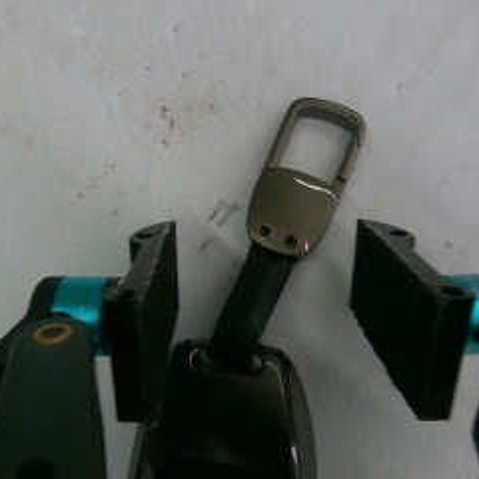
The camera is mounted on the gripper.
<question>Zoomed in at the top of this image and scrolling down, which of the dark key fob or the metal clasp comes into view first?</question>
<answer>the metal clasp</answer>
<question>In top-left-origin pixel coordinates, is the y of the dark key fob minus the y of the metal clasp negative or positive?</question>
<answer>positive</answer>
